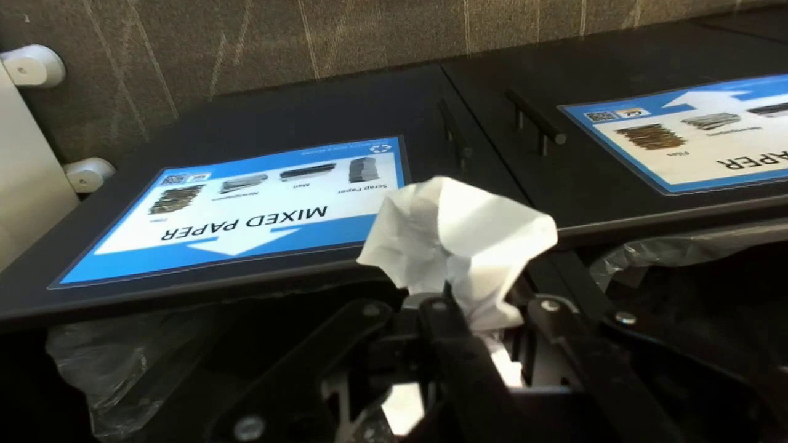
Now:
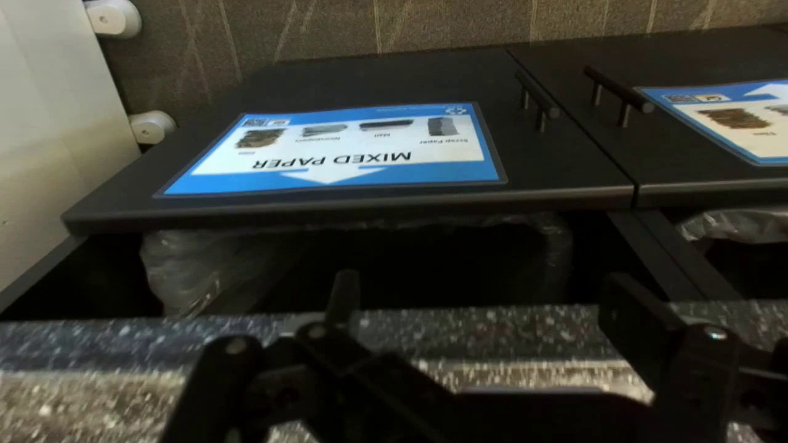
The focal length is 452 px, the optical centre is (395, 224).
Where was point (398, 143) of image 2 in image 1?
[315, 195]
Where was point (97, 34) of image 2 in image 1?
[18, 86]
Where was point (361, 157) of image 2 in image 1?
[275, 217]
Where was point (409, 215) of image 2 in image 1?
[320, 282]
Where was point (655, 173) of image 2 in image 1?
[568, 212]
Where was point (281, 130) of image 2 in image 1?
[199, 187]
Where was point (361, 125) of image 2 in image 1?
[281, 175]
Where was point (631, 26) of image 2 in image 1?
[565, 30]
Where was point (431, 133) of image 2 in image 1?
[351, 179]
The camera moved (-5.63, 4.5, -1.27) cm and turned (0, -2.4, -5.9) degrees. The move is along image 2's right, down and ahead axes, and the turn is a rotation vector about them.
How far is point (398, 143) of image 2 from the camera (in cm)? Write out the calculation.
In image 1: (315, 195)
Lens distortion: small
Without the rotation = (315, 195) rotated by (0, 2.4, 5.9) degrees = (338, 188)
Parallax in x = 338 - 398 = -60 px
Pixels from centre = 338 - 395 = -57 px
Depth = (focal length × move right - pixels from centre × move ahead) / parallax = (452 × (-5.63) - (-57) × (-1.27)) / (-60) = (-2544.76 - 72.39) / (-60) = -2617.15 / (-60) = 43.6 cm
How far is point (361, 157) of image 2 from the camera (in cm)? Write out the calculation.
In image 1: (275, 217)
Lens distortion: small
Without the rotation = (275, 217) rotated by (0, 2.4, 5.9) degrees = (296, 206)
Parallax in x = 296 - 361 = -65 px
Pixels from centre = 296 - 395 = -99 px
Depth = (focal length × move right - pixels from centre × move ahead) / parallax = (452 × (-5.63) - (-99) × (-1.27)) / (-65) = (-2544.76 - 125.73) / (-65) = -2670.49 / (-65) = 41.1 cm
